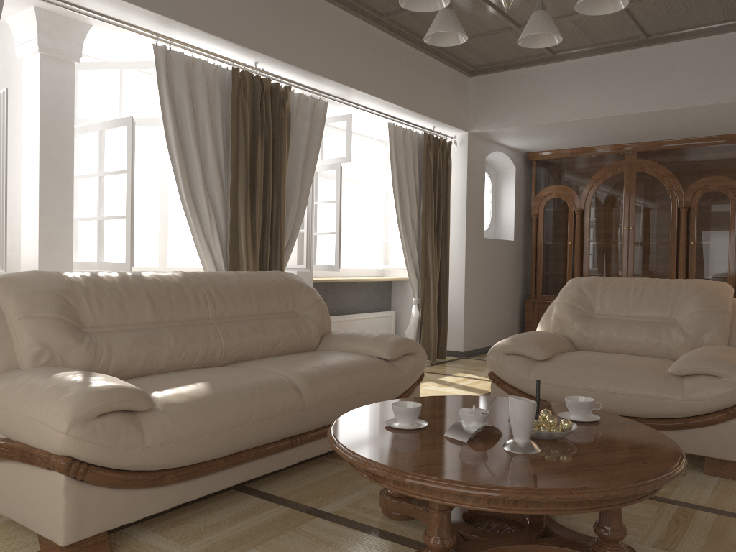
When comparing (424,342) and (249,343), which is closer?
(249,343)

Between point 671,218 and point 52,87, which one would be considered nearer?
point 52,87

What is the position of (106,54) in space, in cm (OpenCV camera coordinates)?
(-172, -146, 421)

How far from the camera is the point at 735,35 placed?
5.08 metres

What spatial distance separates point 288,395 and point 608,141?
5.45m

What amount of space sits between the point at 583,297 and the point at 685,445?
113 cm

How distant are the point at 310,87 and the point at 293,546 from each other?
135 inches

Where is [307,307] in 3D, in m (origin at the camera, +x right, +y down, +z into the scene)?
(-0.35, 0.18, 3.65)

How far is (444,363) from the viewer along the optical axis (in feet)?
20.2

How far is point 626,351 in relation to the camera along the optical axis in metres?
3.67

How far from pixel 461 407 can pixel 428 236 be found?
3647mm

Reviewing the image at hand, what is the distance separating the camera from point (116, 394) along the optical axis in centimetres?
205

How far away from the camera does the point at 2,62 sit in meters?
3.70

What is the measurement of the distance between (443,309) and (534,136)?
2050 mm

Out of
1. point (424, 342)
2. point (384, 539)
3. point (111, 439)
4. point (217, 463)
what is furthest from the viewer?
point (424, 342)

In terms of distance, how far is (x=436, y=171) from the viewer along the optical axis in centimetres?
615

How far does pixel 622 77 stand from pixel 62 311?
4994mm

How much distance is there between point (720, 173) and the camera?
6.42 meters

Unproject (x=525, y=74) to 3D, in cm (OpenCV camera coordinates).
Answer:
(151, -194, 612)

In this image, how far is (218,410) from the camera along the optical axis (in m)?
2.36

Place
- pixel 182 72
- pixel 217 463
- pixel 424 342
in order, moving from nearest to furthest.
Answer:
pixel 217 463
pixel 182 72
pixel 424 342

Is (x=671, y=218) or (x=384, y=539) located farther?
(x=671, y=218)

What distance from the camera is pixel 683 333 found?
11.4 feet
